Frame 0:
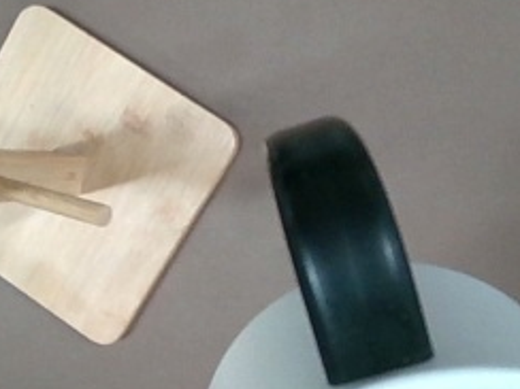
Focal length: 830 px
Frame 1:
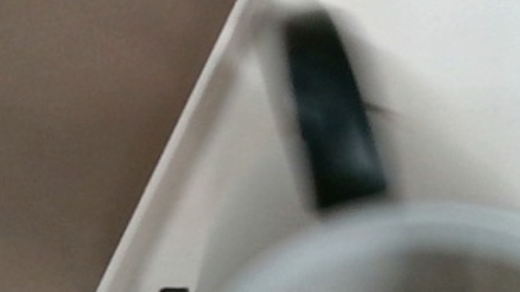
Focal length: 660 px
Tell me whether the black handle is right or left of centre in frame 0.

right

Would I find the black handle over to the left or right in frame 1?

right

